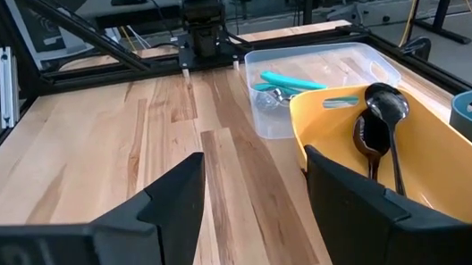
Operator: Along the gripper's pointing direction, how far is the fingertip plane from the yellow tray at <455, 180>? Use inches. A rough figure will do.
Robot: The yellow tray at <455, 180> is 5in ahead.
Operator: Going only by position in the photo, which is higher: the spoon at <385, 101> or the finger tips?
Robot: The spoon at <385, 101> is higher in the photo.
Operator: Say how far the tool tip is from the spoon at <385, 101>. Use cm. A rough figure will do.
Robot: 27cm from the fingertips.
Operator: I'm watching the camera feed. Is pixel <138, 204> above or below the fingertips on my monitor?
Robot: Pixel <138, 204> appears below the fingertips in the image.
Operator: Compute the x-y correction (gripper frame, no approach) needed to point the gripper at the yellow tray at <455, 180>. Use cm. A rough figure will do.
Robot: The gripper should go 20cm right and 10cm down.
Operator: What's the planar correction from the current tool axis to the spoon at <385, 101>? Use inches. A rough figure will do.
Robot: It's 6in right and 2in down.
